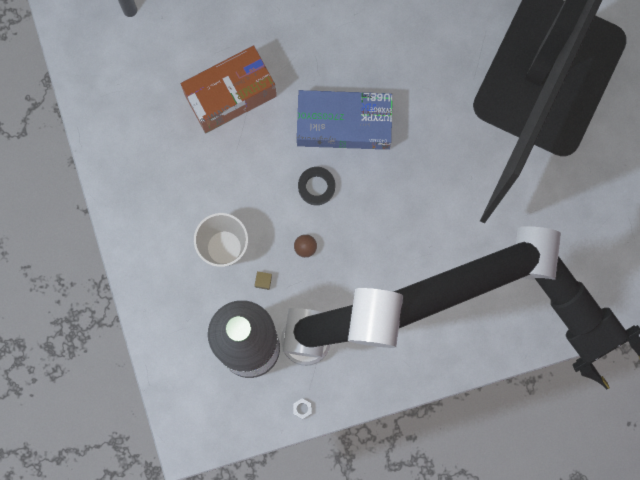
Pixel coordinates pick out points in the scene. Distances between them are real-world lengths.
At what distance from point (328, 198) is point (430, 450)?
3.003 ft

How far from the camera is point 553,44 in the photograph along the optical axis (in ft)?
6.250

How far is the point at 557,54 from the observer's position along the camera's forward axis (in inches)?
76.15

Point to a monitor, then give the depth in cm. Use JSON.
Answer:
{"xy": [527, 77], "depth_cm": 208.5}

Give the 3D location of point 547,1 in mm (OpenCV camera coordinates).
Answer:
(342, -359, 2118)

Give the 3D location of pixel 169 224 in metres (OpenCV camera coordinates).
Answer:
(-0.222, -0.023, 2.075)

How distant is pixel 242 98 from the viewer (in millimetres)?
2030

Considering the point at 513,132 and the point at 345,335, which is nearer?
the point at 345,335

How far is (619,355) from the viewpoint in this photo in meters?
2.842

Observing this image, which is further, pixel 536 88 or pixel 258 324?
pixel 536 88

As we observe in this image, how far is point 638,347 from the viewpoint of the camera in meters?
1.816

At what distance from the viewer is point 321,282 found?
2063mm

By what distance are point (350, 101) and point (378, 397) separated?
43.2cm

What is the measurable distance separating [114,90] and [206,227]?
266mm

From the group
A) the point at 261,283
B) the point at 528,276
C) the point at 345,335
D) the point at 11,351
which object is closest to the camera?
the point at 345,335

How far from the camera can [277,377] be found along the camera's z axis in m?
2.041

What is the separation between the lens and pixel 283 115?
210.1cm

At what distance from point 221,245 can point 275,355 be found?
0.690 feet
